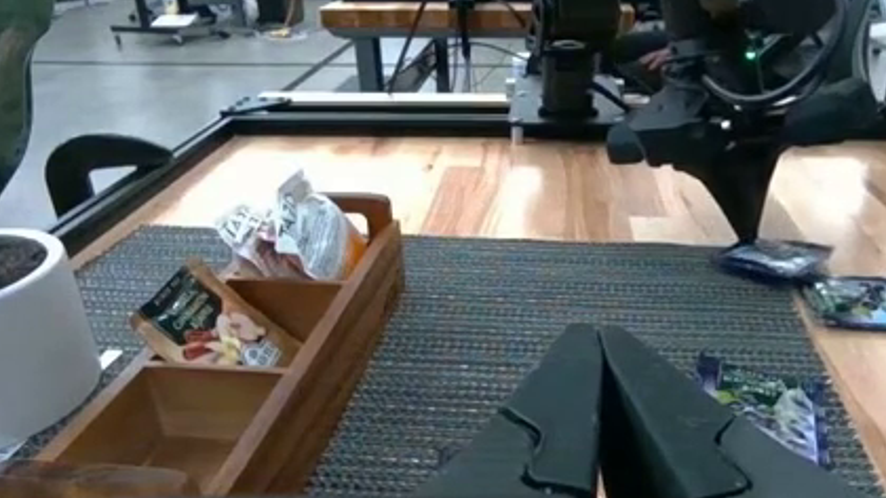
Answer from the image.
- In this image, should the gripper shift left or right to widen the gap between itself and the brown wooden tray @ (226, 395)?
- right
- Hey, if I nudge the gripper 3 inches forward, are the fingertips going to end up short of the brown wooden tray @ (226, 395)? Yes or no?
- yes
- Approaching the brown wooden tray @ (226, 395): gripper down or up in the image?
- down
